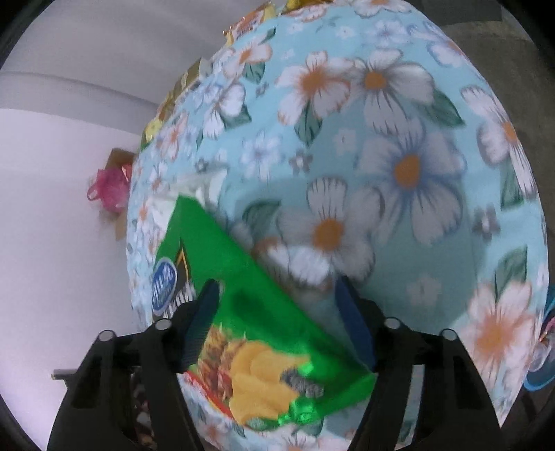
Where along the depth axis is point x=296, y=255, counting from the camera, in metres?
roughly 0.127 m
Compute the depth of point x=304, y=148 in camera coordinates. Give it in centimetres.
roughly 13.1 cm
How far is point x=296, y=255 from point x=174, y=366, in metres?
roughly 0.090 m
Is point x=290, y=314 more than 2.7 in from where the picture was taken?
yes
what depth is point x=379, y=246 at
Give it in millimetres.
roughly 99 mm
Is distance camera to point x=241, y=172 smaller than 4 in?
no
